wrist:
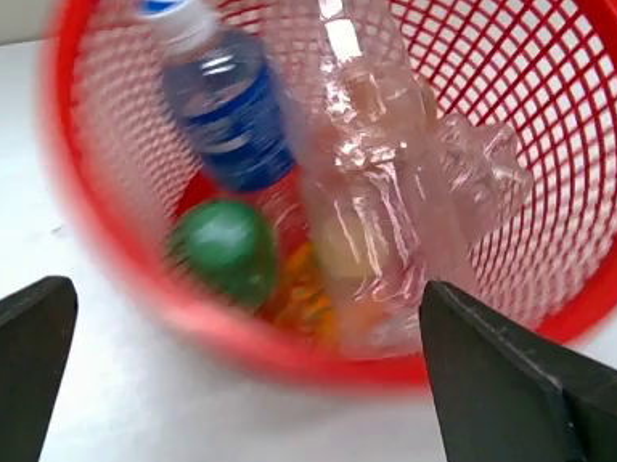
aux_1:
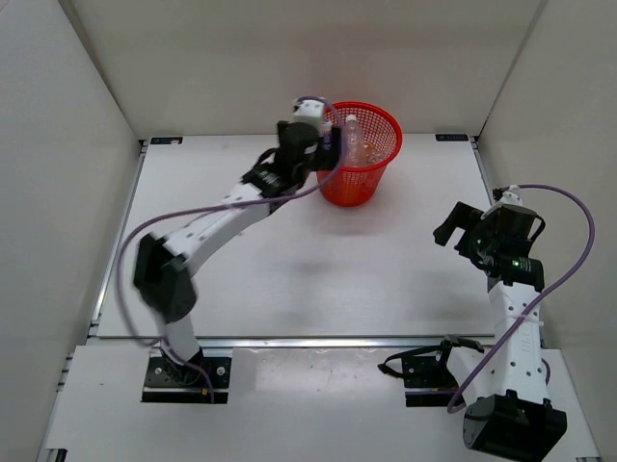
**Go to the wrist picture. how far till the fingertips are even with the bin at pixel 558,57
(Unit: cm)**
roughly 23.8 cm

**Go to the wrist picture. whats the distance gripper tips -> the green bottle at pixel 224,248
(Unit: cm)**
roughly 18.8 cm

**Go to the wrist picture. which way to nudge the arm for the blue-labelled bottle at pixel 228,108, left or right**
left

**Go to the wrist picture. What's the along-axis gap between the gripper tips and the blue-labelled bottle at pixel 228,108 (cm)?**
roughly 18.8 cm

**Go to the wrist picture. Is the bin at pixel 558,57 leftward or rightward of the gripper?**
right

